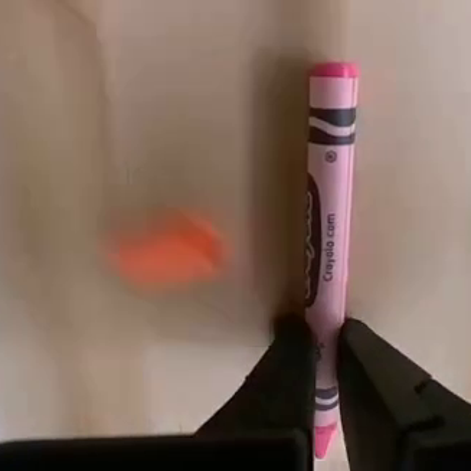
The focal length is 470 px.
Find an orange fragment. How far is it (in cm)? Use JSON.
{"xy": [166, 248], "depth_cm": 9.9}
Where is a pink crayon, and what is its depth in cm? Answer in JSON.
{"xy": [327, 187], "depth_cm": 8.7}
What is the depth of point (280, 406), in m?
0.07
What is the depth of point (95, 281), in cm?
10.4
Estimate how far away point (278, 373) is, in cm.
7.5
